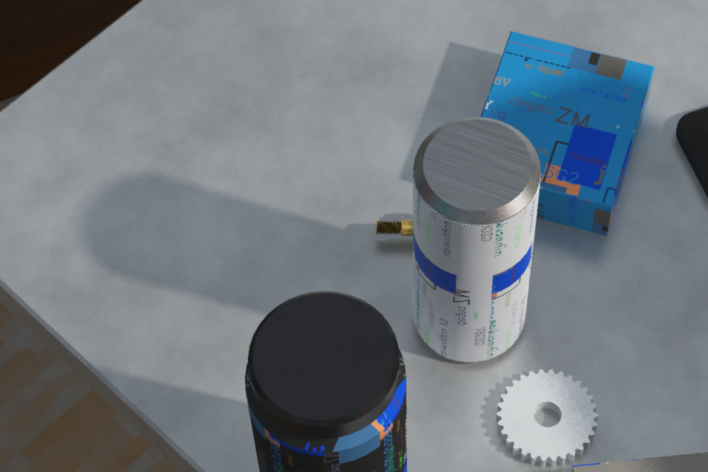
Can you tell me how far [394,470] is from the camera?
2.584ft

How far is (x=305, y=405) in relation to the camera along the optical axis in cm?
72.5

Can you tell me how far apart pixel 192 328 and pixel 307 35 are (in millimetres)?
179

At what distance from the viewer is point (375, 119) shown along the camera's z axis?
95.4cm

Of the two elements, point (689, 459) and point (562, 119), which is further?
point (562, 119)

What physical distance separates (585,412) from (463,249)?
120 mm

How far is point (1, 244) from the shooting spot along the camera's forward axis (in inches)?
36.33

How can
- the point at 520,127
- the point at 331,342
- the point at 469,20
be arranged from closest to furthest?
the point at 331,342 < the point at 520,127 < the point at 469,20

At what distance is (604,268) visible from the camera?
2.975 ft

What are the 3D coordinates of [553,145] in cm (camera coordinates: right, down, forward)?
(9.6, -4.4, 90.9)

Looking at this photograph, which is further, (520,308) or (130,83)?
(130,83)

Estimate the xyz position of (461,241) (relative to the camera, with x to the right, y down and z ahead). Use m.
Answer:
(0.045, 0.002, 0.784)

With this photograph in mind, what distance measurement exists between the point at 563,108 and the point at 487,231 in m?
0.164

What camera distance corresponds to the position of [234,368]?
0.885 m

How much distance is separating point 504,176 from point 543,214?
0.144 meters

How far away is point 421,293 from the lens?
849 mm

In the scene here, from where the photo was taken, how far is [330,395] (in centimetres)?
72.6
